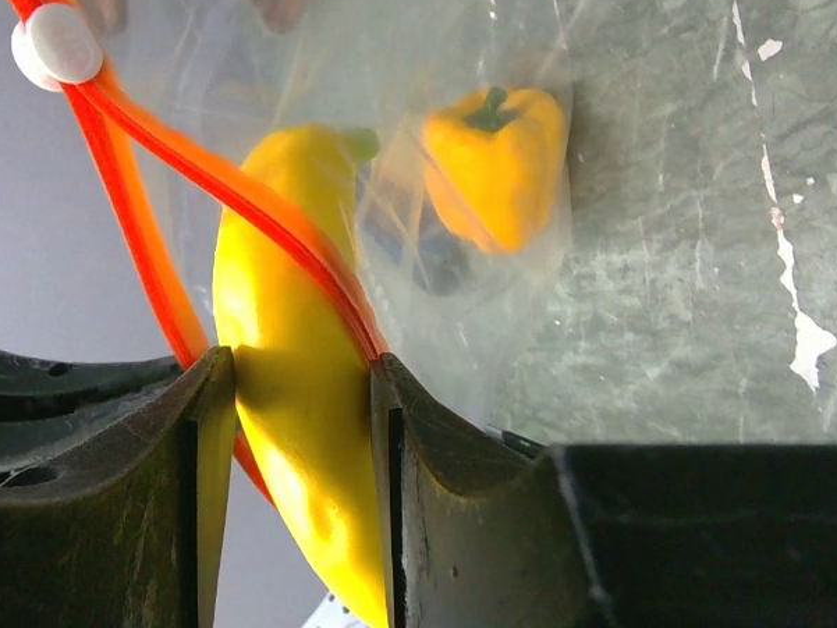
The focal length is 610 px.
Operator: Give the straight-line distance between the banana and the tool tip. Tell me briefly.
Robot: Something like 1.5cm.
